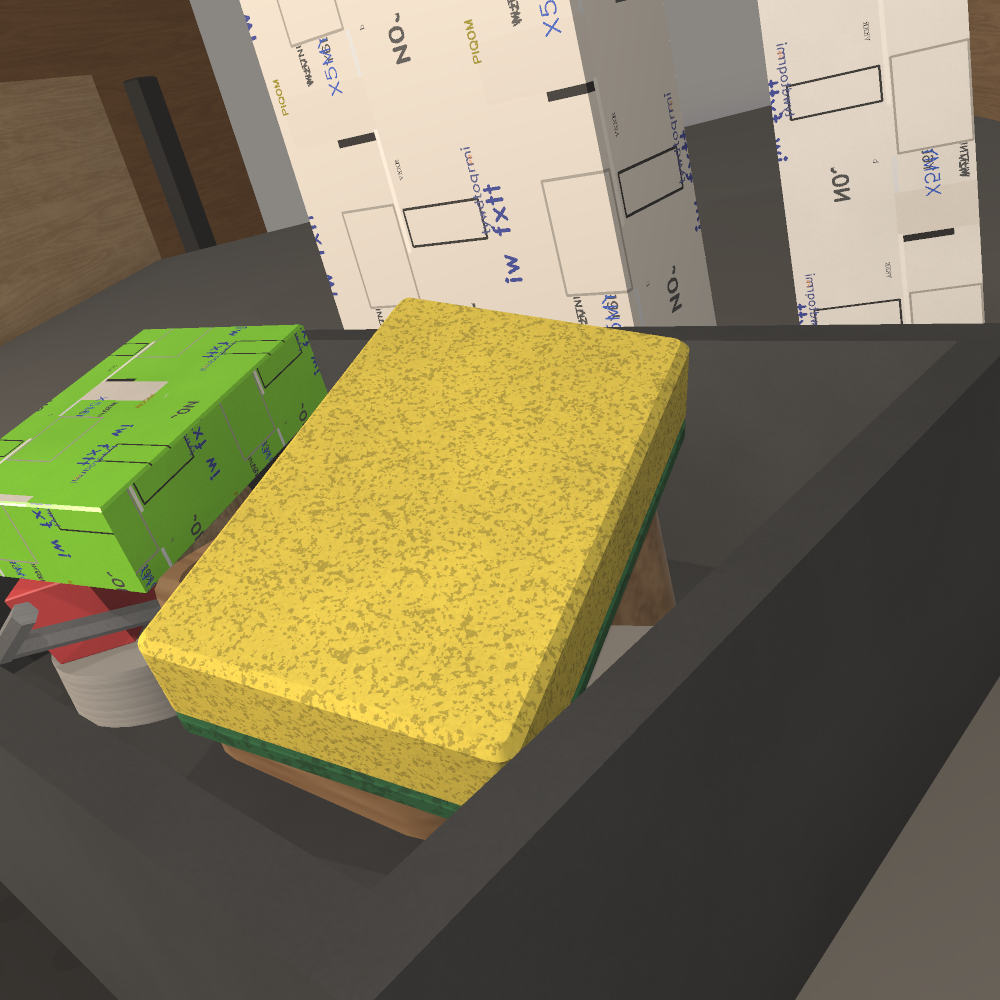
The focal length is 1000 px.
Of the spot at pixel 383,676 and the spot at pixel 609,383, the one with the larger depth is the spot at pixel 609,383.
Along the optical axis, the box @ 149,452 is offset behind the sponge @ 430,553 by 8.8 cm.
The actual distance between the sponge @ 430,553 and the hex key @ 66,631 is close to 14.7 cm.
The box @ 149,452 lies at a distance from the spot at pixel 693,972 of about 19.3 cm.
